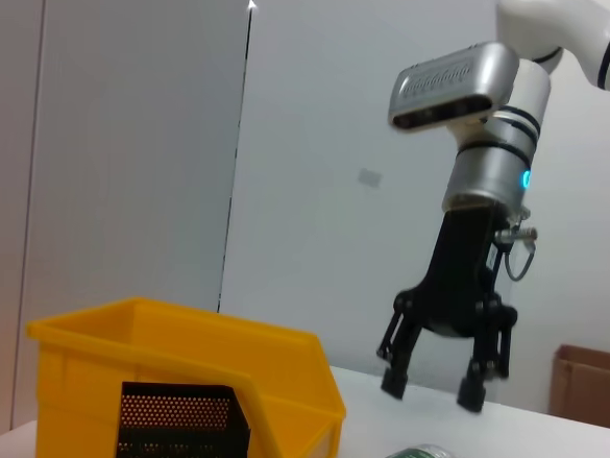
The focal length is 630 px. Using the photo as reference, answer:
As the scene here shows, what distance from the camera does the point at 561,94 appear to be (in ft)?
8.129

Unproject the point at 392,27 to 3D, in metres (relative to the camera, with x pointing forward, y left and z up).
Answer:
(0.860, -0.117, 0.269)

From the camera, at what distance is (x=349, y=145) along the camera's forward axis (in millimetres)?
880

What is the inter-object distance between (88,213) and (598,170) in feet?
7.535

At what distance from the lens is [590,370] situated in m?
2.368

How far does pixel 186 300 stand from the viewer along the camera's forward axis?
83.7cm

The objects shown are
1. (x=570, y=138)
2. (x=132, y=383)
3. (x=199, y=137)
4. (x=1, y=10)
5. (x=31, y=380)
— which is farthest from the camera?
(x=570, y=138)

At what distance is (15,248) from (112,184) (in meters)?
0.139

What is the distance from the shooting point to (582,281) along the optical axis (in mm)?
2547

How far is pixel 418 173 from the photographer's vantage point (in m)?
0.857

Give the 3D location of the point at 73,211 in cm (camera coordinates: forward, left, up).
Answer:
(59.3, 21.6, 1.7)

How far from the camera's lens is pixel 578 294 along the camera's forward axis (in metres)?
2.555

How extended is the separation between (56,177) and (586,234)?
7.763ft

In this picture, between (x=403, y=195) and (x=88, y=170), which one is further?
(x=403, y=195)

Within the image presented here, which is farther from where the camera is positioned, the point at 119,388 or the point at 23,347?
the point at 23,347

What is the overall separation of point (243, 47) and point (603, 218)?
2035 mm

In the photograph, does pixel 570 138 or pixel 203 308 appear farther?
pixel 570 138

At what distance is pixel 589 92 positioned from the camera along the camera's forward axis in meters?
2.439

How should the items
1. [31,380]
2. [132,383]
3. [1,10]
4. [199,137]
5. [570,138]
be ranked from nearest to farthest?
[132,383] < [1,10] < [31,380] < [199,137] < [570,138]

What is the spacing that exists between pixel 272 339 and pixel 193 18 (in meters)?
0.421

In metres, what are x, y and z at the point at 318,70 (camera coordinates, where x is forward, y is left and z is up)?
(0.887, -0.019, 0.220)

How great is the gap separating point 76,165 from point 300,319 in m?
0.425

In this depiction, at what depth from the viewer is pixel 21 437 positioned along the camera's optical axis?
544 mm
